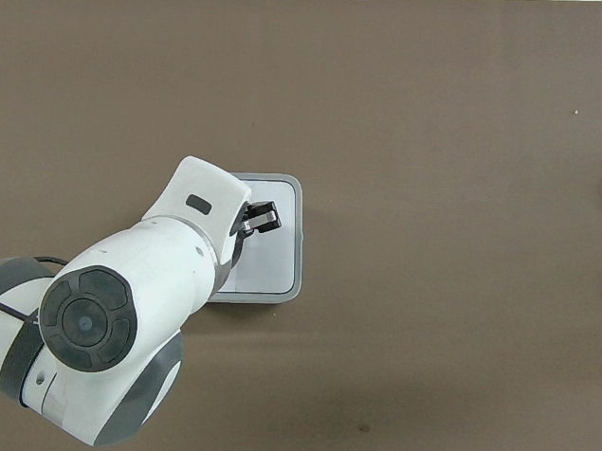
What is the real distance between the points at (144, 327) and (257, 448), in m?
0.472
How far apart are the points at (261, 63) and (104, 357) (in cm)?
60.5
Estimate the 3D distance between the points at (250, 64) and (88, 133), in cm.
24.7
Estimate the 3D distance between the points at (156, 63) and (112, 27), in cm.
8.3
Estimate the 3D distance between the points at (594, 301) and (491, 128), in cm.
27.3
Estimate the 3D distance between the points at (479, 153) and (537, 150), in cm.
8.0
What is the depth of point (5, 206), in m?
0.884
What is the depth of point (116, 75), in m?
0.917
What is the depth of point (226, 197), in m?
0.543
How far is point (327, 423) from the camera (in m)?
0.851
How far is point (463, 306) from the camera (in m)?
0.875
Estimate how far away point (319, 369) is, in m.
0.857
